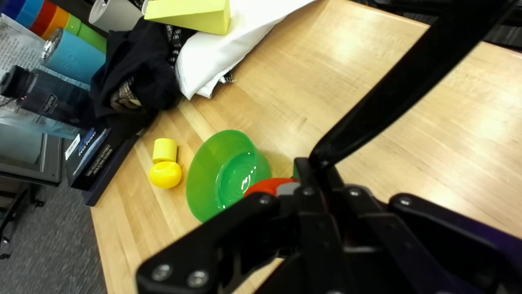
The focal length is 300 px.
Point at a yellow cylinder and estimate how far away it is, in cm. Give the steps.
Pixel: (165, 150)
Endpoints: (153, 151), (177, 151)
Size in pixels = 177 - 153 = 24 px
Physical size: about 3.8 cm
Distance from the camera = focal length * physical size / size in pixels = 300 * 3.8 / 24 = 47.5 cm
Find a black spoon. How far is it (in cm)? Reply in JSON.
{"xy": [391, 89], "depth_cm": 10.1}
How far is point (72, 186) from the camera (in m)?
0.615
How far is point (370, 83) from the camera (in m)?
0.340
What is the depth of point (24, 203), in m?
3.862
